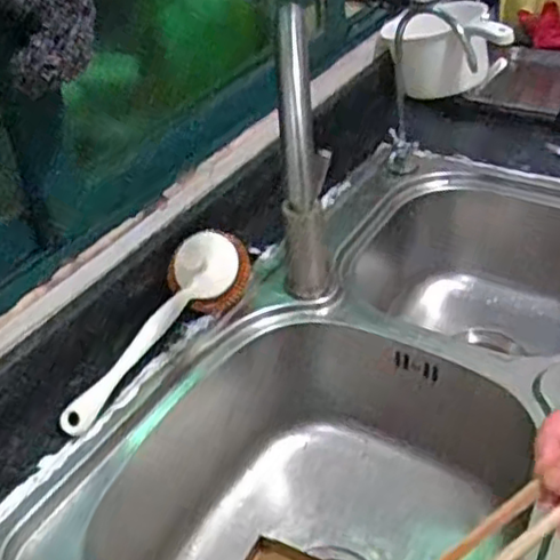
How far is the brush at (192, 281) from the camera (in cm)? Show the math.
Edge pixels: (222, 231), (77, 437)
Real span parallel to the image plane ≈ 24.3 cm
Span in pixels = sqrt((222 - 77)^2 + (437 - 231)^2) = 252 px
Focal length ≈ 740 px
Distance = focal length * real span / span in pixels = 740 * 24.3 / 252 = 71.4 cm
